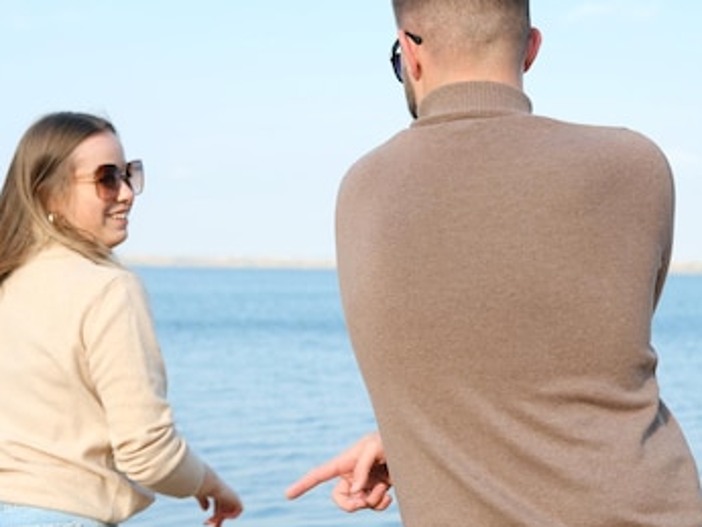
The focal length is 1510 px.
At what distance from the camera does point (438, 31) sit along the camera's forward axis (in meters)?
2.33

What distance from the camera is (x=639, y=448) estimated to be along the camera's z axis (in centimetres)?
215

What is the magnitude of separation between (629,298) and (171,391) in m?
32.7

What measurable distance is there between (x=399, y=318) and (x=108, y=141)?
147 cm

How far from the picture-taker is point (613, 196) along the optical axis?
2171 millimetres

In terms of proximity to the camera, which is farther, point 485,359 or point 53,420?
point 53,420

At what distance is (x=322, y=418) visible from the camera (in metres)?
27.7

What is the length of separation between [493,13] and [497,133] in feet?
0.67

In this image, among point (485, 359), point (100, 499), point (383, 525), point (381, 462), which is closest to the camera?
point (485, 359)

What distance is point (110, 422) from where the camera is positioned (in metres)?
3.10

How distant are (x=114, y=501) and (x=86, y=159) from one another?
0.79 meters

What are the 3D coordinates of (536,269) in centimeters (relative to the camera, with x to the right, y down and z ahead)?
(26, 1, 213)

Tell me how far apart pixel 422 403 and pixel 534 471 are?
192 mm

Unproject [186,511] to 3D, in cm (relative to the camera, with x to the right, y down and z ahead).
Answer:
(-157, 236, 1456)

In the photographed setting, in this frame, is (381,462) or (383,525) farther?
(383,525)

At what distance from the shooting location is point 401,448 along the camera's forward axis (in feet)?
7.43

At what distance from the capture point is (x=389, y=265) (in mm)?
2216

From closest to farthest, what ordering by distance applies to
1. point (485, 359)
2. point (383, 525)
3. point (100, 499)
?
1. point (485, 359)
2. point (100, 499)
3. point (383, 525)

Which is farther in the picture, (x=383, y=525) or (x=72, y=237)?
(x=383, y=525)

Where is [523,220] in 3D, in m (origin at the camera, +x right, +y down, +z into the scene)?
(0.25, -0.06, 2.15)

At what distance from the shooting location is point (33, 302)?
3.19 metres

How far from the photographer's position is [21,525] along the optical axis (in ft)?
9.95

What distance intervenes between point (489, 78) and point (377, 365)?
475 millimetres
